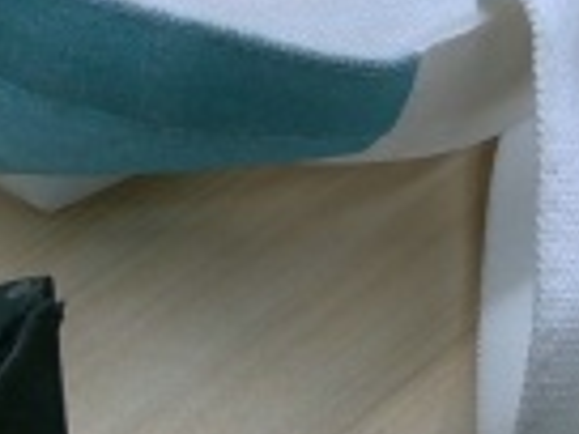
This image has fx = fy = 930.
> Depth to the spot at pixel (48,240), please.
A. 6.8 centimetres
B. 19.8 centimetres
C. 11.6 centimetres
B. 19.8 centimetres
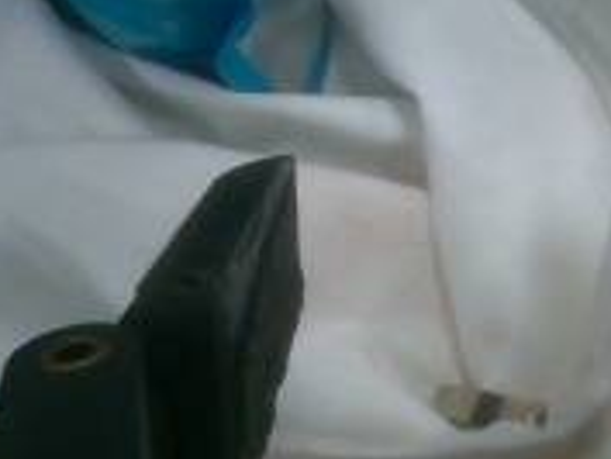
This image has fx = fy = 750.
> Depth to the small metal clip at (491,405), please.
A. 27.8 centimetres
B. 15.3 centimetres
B. 15.3 centimetres
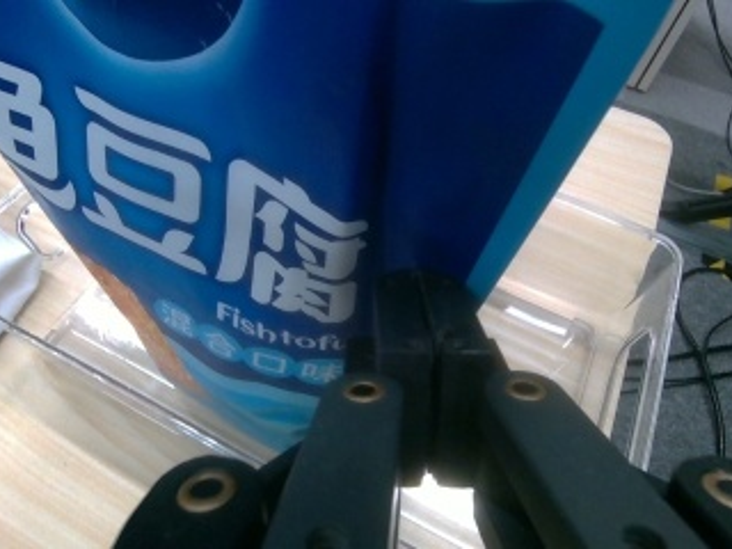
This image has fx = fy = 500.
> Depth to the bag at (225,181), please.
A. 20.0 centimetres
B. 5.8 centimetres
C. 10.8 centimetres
C. 10.8 centimetres
